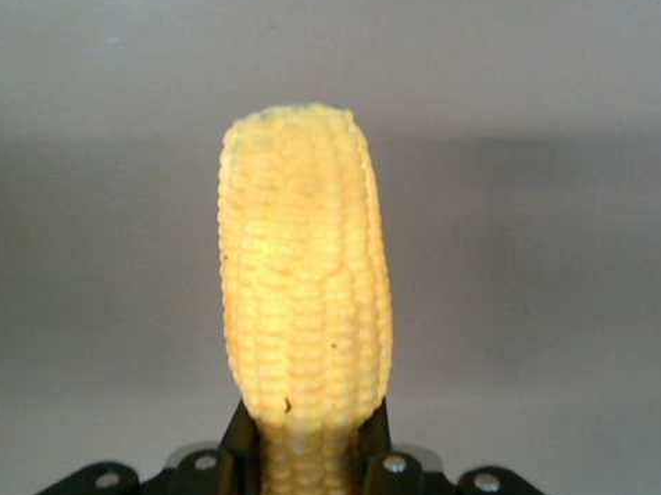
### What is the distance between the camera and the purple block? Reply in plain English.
I can't tell, because I don't see any purple block.

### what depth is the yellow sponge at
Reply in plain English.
There isn't a yellow sponge in this view.

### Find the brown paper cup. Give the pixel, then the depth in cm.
No brown paper cup in view, so I can't say.

